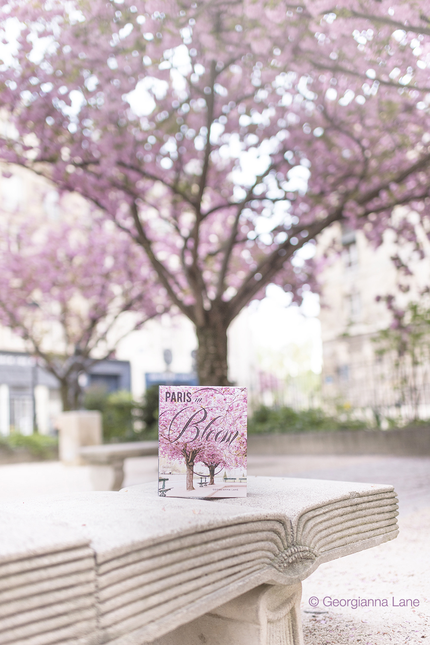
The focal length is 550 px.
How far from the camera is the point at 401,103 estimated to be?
6531 millimetres

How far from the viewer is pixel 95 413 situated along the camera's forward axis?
515 inches

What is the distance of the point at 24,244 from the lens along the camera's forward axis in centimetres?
1395

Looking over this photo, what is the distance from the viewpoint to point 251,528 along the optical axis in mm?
1456

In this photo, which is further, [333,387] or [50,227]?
[50,227]

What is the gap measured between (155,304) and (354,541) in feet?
39.4

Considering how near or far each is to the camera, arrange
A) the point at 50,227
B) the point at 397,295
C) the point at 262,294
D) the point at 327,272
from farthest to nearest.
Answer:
the point at 327,272
the point at 397,295
the point at 50,227
the point at 262,294

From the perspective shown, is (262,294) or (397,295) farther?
(397,295)

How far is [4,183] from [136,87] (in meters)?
18.7

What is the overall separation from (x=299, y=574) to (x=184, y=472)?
0.49m

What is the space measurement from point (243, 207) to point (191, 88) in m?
1.73

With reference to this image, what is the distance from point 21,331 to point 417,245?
31.7 feet

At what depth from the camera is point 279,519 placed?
5.09ft

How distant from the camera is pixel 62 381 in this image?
550 inches

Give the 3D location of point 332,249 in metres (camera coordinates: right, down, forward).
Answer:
(1.95, -1.21, 9.17)

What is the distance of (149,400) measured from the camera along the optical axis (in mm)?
15633

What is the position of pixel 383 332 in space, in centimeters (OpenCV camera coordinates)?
(322, 18, 1055)

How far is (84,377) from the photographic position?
25047mm

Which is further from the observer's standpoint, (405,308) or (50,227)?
(50,227)

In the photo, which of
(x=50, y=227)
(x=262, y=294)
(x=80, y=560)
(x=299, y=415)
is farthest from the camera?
(x=50, y=227)

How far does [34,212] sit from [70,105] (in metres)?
14.2

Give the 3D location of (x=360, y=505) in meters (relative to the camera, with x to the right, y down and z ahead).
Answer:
(0.49, 0.62, 1.88)

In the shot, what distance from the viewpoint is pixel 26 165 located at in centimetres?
679
